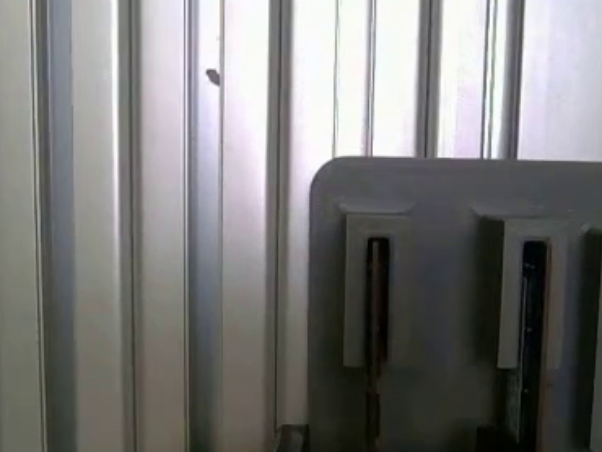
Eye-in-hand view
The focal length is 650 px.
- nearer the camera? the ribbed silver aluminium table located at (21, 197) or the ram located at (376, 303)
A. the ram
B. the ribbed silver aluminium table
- A
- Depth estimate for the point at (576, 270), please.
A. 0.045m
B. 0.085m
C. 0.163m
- C
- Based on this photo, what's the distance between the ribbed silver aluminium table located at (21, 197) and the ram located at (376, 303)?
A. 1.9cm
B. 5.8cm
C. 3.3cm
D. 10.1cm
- D
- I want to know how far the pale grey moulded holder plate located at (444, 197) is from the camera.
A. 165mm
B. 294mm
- A
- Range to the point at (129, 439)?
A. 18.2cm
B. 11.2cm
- A
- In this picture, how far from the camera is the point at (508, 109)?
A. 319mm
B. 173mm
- B
